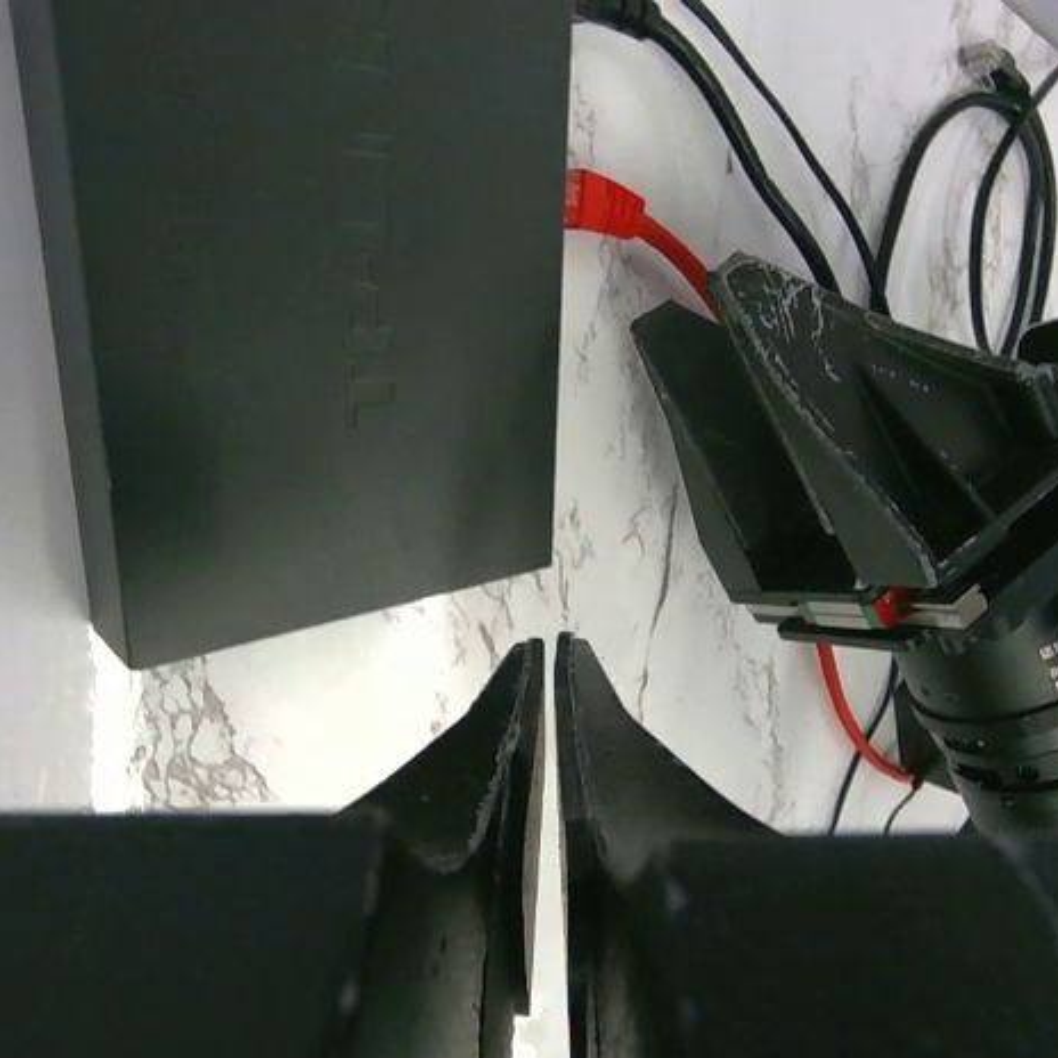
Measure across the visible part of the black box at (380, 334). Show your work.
Physical size ~ 10.0 cm
Opposite edges: (55, 334), (557, 334)
Size in the image = 557 - 55 = 502 px
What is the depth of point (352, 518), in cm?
17.9
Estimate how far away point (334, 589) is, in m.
0.181
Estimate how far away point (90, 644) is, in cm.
17.7
